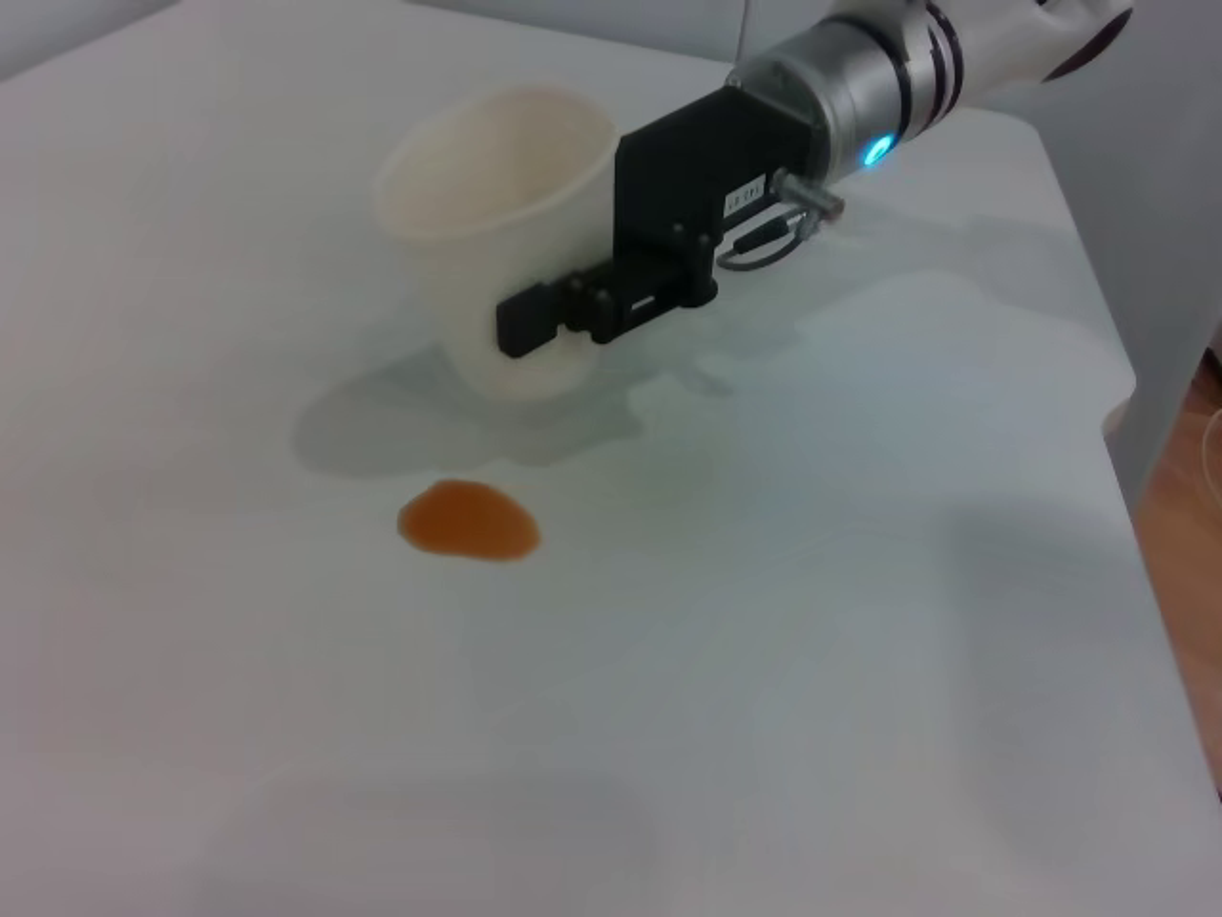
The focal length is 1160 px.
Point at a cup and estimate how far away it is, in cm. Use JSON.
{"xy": [501, 232], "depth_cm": 33.5}
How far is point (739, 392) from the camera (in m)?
0.466
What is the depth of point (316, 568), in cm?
34.6
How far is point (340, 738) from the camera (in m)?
0.296
